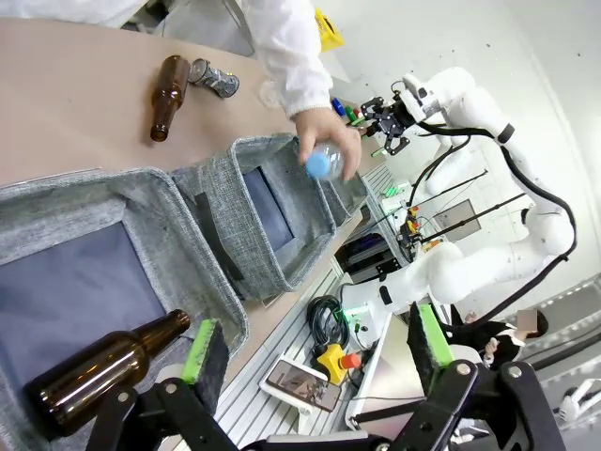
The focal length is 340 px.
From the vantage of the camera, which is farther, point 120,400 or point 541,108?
point 541,108

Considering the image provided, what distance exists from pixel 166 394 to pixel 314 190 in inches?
24.00

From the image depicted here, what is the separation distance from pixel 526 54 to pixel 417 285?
2931 mm

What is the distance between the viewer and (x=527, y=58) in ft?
7.84

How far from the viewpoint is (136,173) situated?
1.082ft

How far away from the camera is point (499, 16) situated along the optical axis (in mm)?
2337

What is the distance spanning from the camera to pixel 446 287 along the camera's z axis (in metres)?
0.84

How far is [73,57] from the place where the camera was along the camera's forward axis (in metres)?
0.37

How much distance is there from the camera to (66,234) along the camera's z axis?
0.960ft

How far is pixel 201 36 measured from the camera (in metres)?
1.88

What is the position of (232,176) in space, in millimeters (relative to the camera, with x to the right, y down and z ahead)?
(-85, -68, 413)

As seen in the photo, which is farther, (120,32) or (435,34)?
(435,34)

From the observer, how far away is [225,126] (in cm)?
64.7

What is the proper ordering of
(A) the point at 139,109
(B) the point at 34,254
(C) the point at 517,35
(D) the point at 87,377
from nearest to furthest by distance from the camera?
(D) the point at 87,377 < (B) the point at 34,254 < (A) the point at 139,109 < (C) the point at 517,35

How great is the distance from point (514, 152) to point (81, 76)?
906 millimetres

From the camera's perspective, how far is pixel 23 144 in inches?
10.89

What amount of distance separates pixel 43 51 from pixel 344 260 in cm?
244.4

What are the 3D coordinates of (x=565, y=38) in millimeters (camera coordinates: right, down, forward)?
(2478, -1807, 2087)

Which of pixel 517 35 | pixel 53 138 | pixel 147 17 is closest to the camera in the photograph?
pixel 53 138

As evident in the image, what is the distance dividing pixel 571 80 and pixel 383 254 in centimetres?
252.0

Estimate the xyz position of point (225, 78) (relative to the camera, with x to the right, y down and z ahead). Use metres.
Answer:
(-0.155, -0.314, 0.642)

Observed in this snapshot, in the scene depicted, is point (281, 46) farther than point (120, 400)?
Yes

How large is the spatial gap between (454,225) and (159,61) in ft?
7.42
